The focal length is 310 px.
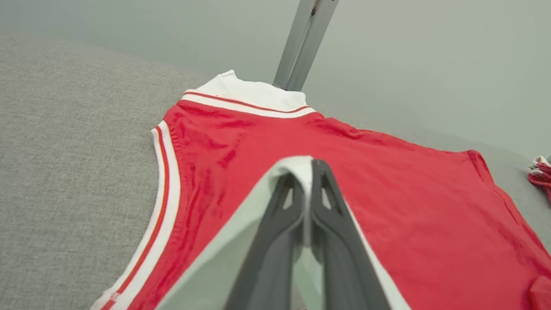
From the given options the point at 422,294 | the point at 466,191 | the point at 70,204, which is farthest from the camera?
the point at 466,191

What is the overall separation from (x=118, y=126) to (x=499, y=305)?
0.367 meters

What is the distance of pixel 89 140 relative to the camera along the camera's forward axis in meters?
0.259

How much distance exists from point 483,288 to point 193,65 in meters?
0.676

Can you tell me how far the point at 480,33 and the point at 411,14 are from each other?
20.3 centimetres

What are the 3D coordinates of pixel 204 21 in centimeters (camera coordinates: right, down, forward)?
(-14.8, -28.5, 66.2)

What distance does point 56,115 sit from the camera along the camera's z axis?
0.890 feet

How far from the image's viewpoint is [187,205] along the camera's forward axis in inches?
9.12

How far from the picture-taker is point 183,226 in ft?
0.716

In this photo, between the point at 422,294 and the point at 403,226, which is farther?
the point at 403,226

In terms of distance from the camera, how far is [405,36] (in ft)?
2.349

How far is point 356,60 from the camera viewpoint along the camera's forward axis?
29.34 inches

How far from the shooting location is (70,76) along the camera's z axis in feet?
1.059

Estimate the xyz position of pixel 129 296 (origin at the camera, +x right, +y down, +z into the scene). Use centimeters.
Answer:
(-8.1, 7.9, 17.8)

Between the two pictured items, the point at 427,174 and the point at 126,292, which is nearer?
the point at 126,292

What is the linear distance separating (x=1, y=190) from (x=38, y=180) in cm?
2.1

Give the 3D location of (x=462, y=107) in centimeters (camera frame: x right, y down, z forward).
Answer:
(55.0, -13.9, 86.1)

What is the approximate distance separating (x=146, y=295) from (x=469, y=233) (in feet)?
1.010

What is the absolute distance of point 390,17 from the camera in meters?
0.685

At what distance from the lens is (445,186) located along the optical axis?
14.36 inches

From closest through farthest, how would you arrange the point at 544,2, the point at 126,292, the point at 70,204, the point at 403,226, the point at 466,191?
1. the point at 126,292
2. the point at 70,204
3. the point at 403,226
4. the point at 466,191
5. the point at 544,2

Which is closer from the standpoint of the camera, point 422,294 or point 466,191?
point 422,294

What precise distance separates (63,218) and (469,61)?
0.904 meters
